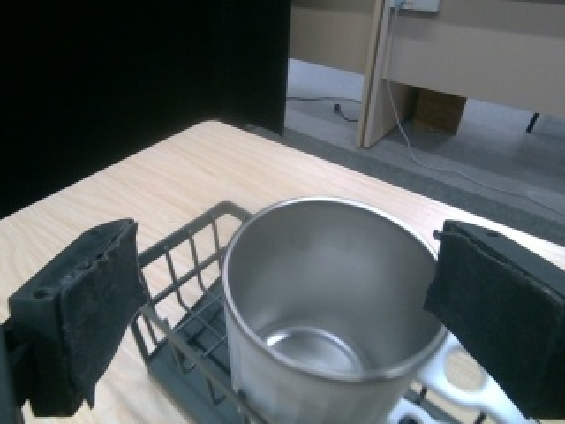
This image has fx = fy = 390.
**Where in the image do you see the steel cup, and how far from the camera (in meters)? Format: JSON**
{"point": [331, 299], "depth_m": 0.207}

